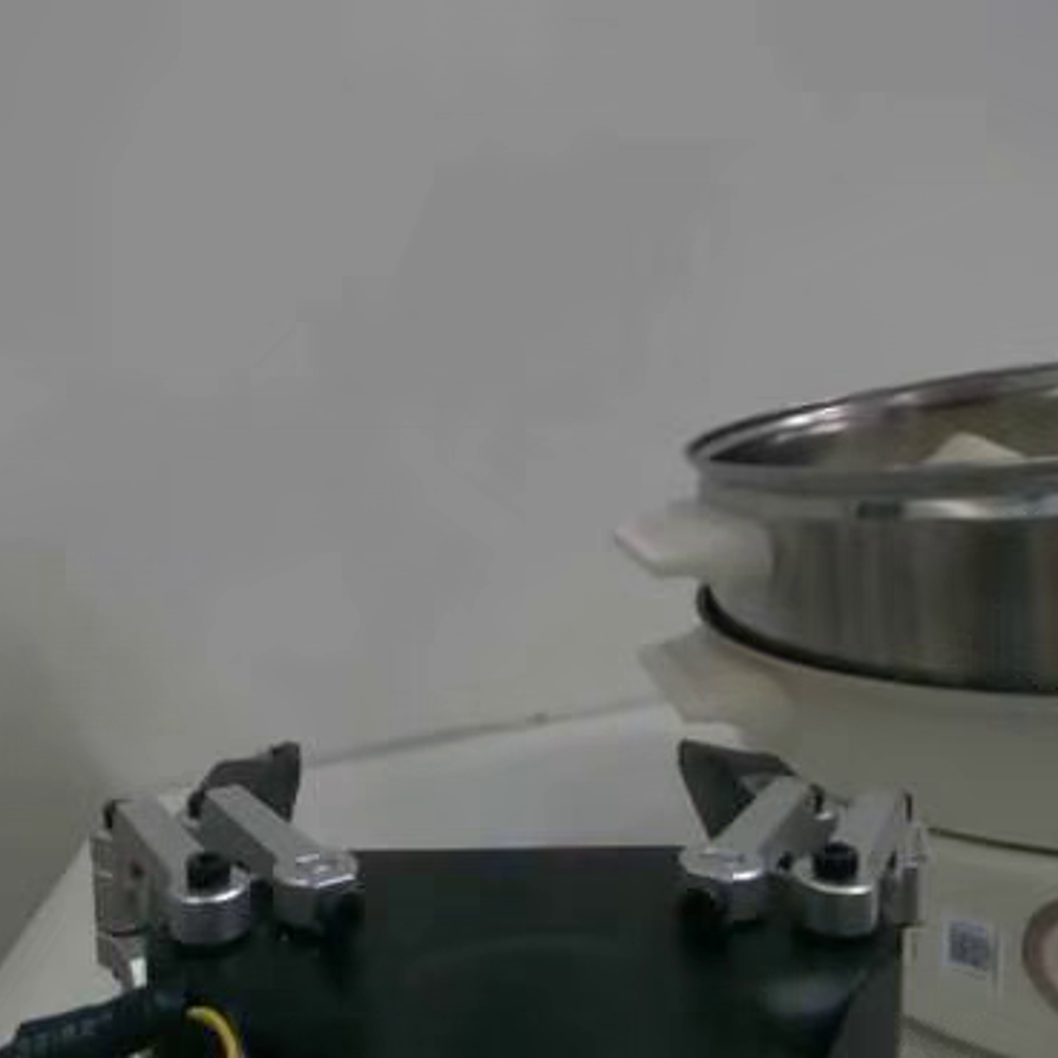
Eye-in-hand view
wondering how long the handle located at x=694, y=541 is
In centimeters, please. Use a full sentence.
The longest measurement of the handle located at x=694, y=541 is around 6.1 cm.

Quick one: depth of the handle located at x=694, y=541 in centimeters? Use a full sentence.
The camera depth at the handle located at x=694, y=541 is 35.7 cm.

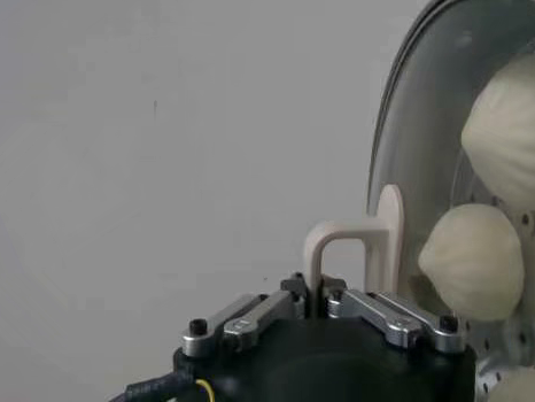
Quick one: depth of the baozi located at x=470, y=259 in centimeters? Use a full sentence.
The camera depth at the baozi located at x=470, y=259 is 23.8 cm.

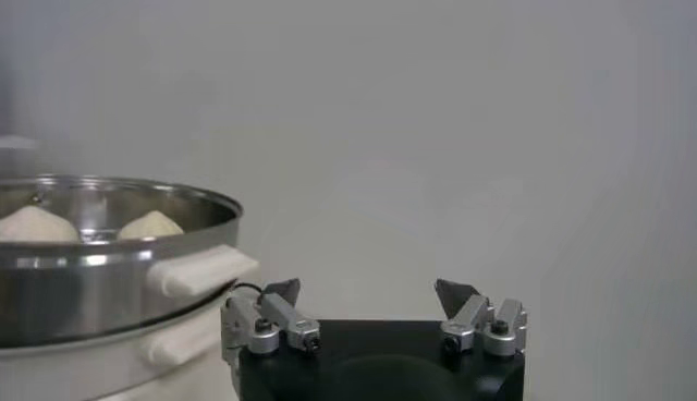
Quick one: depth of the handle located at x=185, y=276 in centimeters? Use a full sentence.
The camera depth at the handle located at x=185, y=276 is 27.2 cm.

